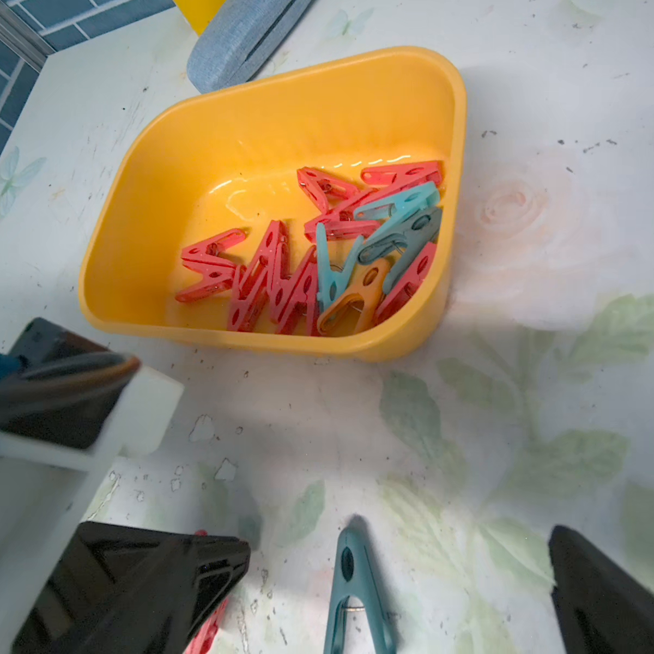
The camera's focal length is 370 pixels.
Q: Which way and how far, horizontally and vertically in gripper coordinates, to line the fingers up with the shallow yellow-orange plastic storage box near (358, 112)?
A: left by 0.4 centimeters, up by 10.3 centimeters
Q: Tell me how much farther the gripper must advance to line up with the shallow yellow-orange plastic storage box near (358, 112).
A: about 21.6 centimeters
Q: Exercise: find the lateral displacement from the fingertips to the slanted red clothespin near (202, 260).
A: left by 12.7 centimeters
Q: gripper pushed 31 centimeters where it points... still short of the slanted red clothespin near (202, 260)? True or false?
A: false
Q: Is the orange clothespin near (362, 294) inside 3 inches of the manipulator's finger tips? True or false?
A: false
